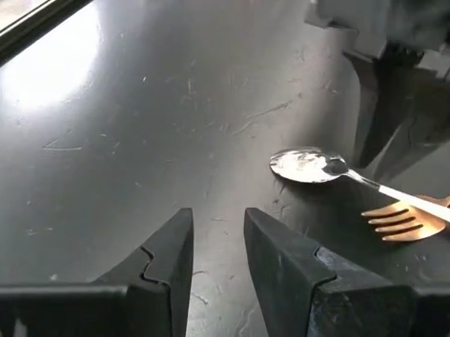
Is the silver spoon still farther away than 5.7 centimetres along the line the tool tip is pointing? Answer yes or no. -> yes
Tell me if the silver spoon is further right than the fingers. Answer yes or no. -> yes
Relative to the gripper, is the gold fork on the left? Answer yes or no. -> no
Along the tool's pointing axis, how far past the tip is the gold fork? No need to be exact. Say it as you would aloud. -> eight centimetres
